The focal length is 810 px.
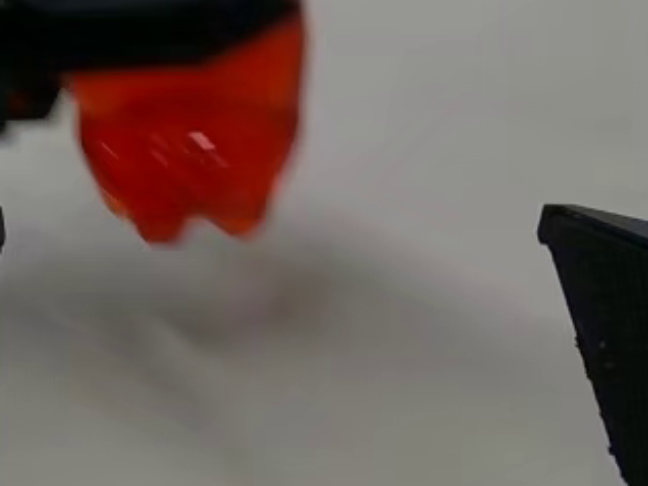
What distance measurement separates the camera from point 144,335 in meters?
0.28

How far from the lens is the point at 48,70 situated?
214 mm

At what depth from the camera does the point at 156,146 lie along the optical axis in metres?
0.23

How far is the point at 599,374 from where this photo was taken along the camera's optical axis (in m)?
0.10

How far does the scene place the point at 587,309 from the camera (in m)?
0.10

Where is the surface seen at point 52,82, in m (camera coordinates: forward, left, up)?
(0.220, 0.078, 0.046)

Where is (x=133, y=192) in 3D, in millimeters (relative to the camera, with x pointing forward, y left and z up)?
(242, 58, 15)

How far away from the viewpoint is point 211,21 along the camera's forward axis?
20.5 cm

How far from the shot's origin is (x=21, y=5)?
20.2 cm

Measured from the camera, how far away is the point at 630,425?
0.299 feet

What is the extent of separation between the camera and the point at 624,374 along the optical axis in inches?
3.63
